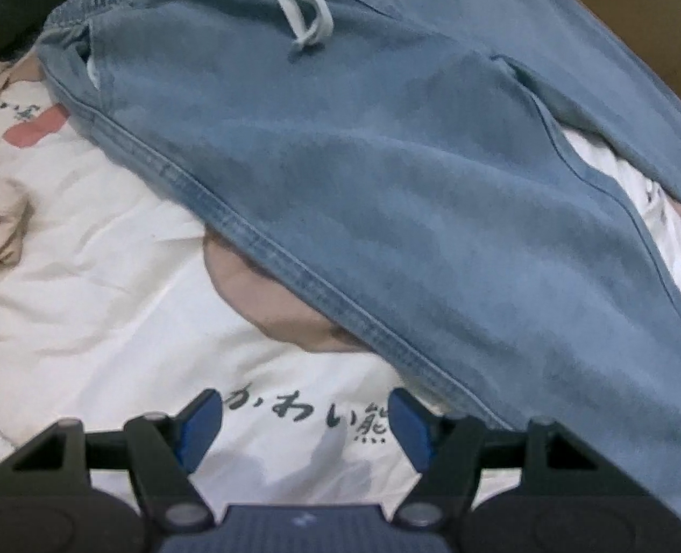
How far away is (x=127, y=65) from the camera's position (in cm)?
22.2

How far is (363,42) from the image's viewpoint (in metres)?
0.276

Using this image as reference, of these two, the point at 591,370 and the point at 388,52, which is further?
the point at 388,52

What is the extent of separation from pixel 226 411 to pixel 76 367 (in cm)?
9.4

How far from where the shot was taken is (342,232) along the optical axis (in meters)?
0.219

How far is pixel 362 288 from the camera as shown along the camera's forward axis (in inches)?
8.41

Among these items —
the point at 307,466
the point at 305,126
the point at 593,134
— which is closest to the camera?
the point at 307,466

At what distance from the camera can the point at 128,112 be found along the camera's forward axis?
0.214 meters

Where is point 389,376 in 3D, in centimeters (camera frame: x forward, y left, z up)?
(22.3, -2.9, -5.7)

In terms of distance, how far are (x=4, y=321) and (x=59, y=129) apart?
0.480 feet

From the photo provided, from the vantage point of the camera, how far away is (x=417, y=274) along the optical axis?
21.5 cm

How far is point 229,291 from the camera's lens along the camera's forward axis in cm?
21.8

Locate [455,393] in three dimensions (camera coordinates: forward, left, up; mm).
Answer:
(202, -63, -62)

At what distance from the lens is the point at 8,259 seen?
0.187 meters

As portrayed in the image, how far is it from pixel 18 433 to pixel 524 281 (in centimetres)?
32.1

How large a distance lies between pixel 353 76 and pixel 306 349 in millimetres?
195

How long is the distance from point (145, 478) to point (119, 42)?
28.5 centimetres

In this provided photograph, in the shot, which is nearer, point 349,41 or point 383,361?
point 383,361

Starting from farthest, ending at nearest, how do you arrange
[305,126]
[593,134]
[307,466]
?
[593,134] → [305,126] → [307,466]

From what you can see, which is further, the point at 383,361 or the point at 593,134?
the point at 593,134

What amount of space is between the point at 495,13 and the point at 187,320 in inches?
16.05

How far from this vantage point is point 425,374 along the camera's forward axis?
206mm

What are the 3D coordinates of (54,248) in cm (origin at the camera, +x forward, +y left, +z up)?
(20.3, 17.8, 2.0)
